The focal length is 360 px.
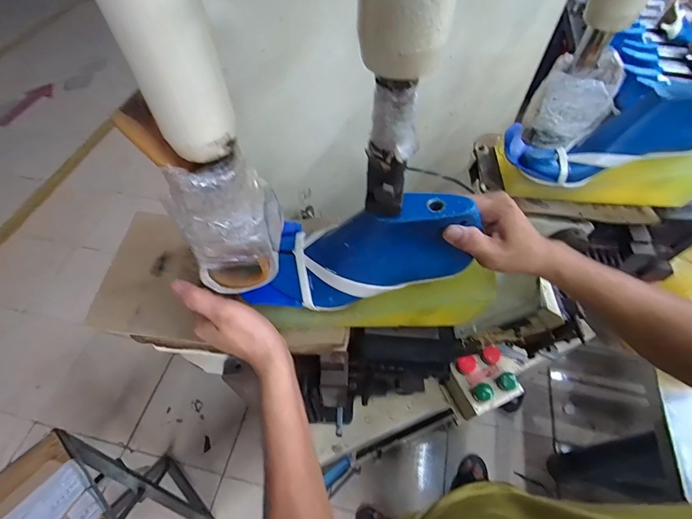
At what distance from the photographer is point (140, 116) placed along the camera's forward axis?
10.63 inches

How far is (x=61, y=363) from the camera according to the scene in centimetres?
151.8

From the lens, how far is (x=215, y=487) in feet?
4.181

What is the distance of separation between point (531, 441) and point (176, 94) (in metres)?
1.583

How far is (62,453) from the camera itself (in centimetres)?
77.1

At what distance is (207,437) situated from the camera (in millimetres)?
1369

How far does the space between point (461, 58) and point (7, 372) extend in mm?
2035

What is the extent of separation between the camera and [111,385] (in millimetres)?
1475

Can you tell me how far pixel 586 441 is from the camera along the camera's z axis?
1.343m

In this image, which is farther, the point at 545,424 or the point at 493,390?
the point at 545,424

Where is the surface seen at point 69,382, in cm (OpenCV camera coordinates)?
(-114.3, 50.6, 147.7)

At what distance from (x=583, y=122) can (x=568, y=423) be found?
4.294ft

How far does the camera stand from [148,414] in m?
1.420

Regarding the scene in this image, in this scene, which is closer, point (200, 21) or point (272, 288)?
point (200, 21)

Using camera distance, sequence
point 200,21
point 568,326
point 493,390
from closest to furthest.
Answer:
1. point 200,21
2. point 568,326
3. point 493,390

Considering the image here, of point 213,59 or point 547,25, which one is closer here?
point 213,59

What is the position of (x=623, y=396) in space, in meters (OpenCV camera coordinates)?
(1.083, 0.533, 1.393)

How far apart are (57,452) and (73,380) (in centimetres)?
87.5

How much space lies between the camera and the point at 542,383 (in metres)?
1.444

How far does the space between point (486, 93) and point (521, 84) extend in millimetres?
75

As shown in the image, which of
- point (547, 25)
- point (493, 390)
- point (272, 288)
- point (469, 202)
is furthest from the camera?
point (493, 390)

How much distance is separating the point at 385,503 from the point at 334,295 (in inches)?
45.52

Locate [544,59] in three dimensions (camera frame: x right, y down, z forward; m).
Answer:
(0.386, -0.388, 0.696)
